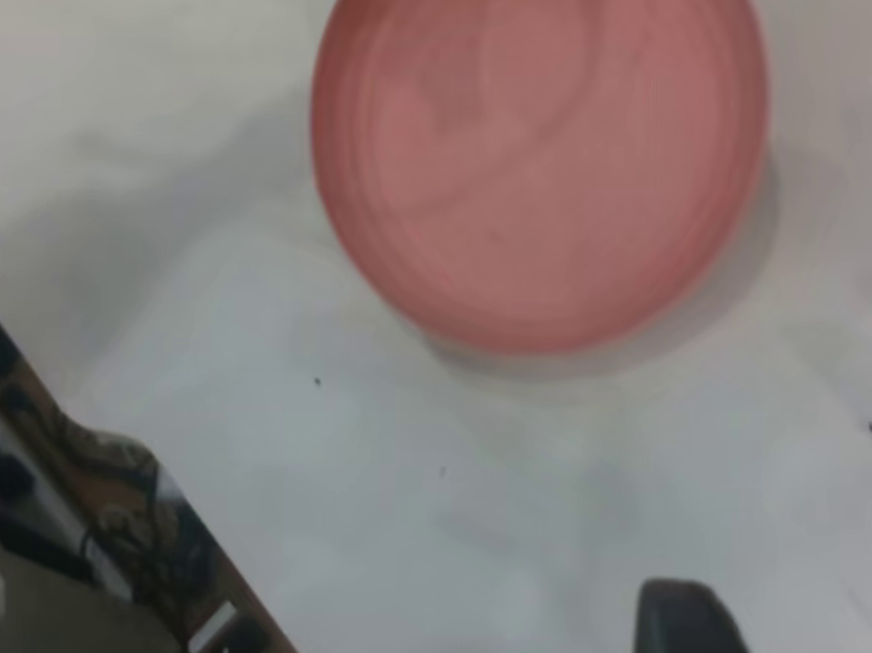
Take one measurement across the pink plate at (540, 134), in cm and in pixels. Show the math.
True span ≈ 20.6 cm
Edges: (315, 159), (761, 159)
Span in pixels = 761 - 315 = 446 px
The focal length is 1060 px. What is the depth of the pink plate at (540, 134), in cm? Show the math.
Depth = focal length * true span / span in pixels = 1060 * 20.6 / 446 = 49.0 cm
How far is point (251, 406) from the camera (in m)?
0.55
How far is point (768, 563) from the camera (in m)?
0.42
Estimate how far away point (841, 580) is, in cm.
41.3
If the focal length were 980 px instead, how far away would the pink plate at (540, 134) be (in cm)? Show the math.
Depth = focal length * true span / span in pixels = 980 * 20.6 / 446 = 45.3 cm
